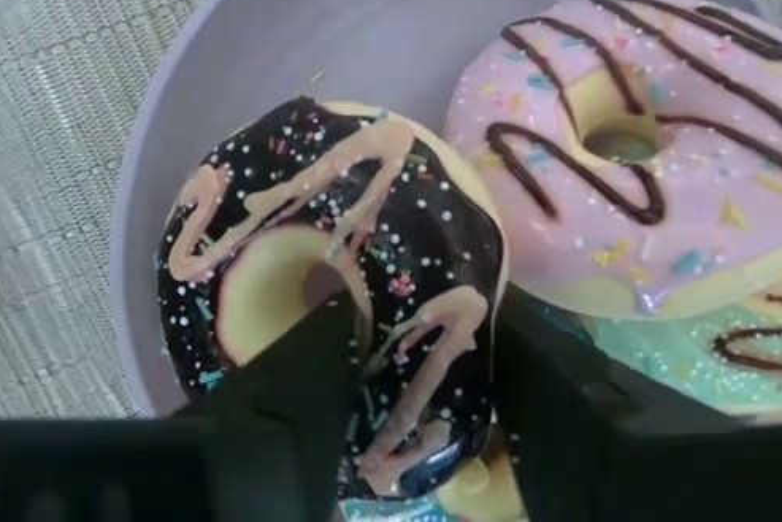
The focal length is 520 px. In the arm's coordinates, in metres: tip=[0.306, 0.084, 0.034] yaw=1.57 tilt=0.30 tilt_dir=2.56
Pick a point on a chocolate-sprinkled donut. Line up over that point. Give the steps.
Chocolate-sprinkled donut: at (329, 253)
Going straight down, the gripper lands at: (424, 327)
Error right in the picture ≈ -0.020 m
Error up in the picture ≈ 0.017 m
Picture right, in the arm's axes = (cos(yaw), sin(yaw)) = (cos(1.57), sin(1.57)) = (0.001, 1.000)
Picture up, in the arm's axes = (-sin(yaw), cos(yaw)) = (-1.000, 0.001)
Move = error right × picture right + error up × picture up = -0.020 × (0.001, 1.000) + 0.017 × (-1.000, 0.001) = (-0.017, -0.020) m
Goal = tip + move = (0.306, 0.084) + (-0.017, -0.020) = (0.289, 0.064) m
Length of the move = √((-0.017)² + (-0.020)²) = 0.026 m
Lined up before the move (within 0.02 m)? 0.026 ≥ 0.02, so no
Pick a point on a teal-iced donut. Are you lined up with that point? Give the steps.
Teal-iced donut: at (757, 340)
Going straight down, the gripper lands at: (424, 327)
Error right in the picture ≈ 0.079 m
Error up in the picture ≈ -0.006 m
Picture right, in the arm's axes = (cos(yaw), sin(yaw)) = (cos(1.57), sin(1.57)) = (0.001, 1.000)
Picture up, in the arm's axes = (-sin(yaw), cos(yaw)) = (-1.000, 0.001)
Move = error right × picture right + error up × picture up = 0.079 × (0.001, 1.000) + (-0.006) × (-1.000, 0.001) = (0.006, 0.079) m
Goal = tip + move = (0.306, 0.084) + (0.006, 0.079) = (0.312, 0.163) m
Length of the move = √(0.006² + 0.079²) = 0.079 m
Lined up (within 0.02 m)? 0.079 ≥ 0.02, so no
